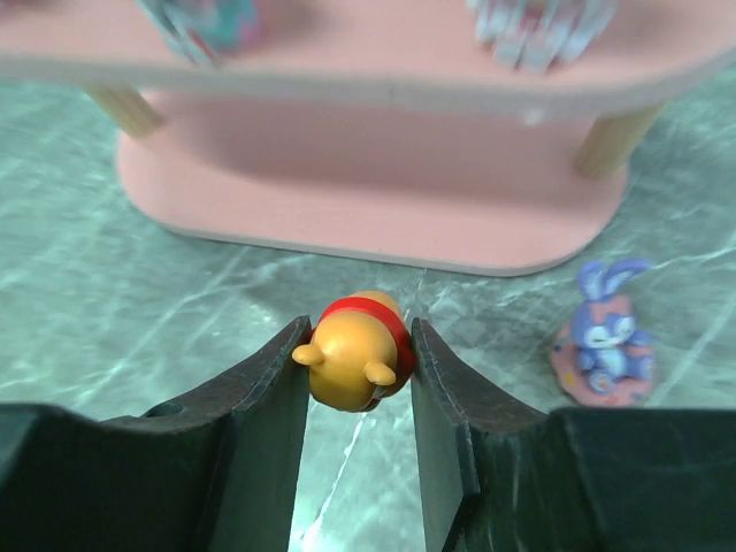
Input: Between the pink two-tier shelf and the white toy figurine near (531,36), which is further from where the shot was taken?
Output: pink two-tier shelf
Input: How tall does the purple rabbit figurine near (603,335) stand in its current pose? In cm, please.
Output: 7.6
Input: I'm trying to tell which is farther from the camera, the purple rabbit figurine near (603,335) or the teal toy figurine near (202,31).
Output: purple rabbit figurine
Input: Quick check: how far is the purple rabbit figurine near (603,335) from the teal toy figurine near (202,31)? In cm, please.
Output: 25.1
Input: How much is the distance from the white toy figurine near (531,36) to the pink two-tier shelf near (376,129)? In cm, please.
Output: 22.1
